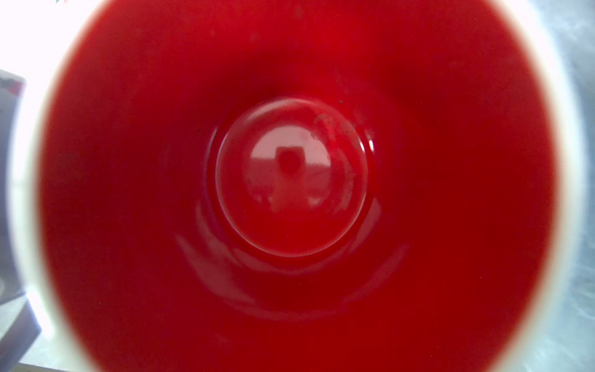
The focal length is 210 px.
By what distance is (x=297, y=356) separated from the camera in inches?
2.43

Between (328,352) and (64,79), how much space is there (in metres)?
0.076

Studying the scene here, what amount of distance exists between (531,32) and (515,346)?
44 millimetres

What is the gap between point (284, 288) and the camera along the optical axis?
0.250ft

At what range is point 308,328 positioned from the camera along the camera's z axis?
0.067 metres

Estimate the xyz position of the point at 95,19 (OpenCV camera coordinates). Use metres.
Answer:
(-0.030, -0.023, 0.032)

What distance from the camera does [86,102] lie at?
0.035 metres

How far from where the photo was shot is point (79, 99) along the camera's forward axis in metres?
0.034

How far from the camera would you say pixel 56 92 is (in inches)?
1.25

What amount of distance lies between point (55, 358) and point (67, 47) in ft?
0.136

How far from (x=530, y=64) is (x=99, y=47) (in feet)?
0.228

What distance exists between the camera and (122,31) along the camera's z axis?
0.036 m

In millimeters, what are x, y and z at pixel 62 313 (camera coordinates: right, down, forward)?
(-32, 17, 29)

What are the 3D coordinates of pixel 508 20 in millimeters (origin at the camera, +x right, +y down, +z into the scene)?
(35, -24, 33)

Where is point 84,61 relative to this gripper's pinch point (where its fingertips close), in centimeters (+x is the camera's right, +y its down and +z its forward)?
(-3.2, -6.8, -6.1)

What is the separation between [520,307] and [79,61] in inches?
3.07

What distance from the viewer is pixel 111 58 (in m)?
0.036

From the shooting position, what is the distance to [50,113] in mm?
31

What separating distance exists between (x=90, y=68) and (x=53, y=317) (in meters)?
0.035
